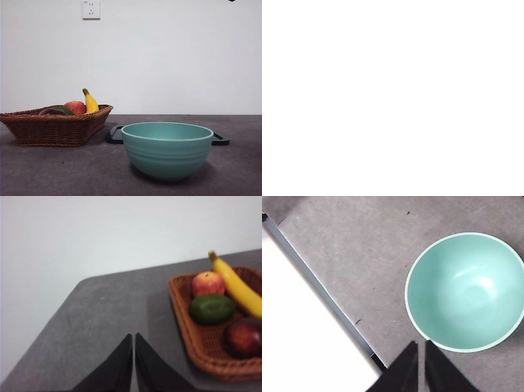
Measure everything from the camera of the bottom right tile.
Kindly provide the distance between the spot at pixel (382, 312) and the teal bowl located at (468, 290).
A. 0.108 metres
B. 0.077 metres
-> A
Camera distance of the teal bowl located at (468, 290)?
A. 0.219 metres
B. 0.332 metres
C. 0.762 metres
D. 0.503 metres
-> B
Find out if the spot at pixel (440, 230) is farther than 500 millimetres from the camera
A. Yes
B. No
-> B
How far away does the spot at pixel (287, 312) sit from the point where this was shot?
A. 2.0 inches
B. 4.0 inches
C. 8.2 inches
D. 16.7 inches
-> D
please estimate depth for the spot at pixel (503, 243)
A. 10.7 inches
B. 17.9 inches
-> A
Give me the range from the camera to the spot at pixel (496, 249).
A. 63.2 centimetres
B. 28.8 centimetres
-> B
